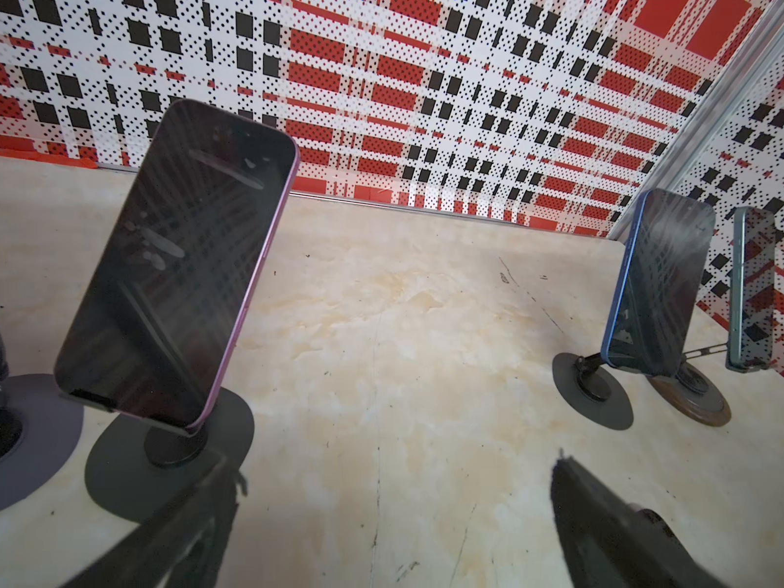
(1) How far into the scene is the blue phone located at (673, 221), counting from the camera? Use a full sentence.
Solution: The blue phone located at (673, 221) appears at a camera distance of 28.4 cm.
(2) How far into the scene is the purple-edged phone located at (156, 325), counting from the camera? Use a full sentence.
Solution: The purple-edged phone located at (156, 325) appears at a camera distance of 15.8 cm.
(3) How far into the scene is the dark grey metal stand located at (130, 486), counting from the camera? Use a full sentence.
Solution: The dark grey metal stand located at (130, 486) appears at a camera distance of 18.4 cm.
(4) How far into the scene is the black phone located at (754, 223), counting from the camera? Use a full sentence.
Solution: The black phone located at (754, 223) appears at a camera distance of 32.6 cm.
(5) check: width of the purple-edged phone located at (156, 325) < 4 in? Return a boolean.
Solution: true
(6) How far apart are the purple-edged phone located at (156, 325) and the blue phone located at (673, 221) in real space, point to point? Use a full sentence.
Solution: From the purple-edged phone located at (156, 325) to the blue phone located at (673, 221) it is 38.1 cm.
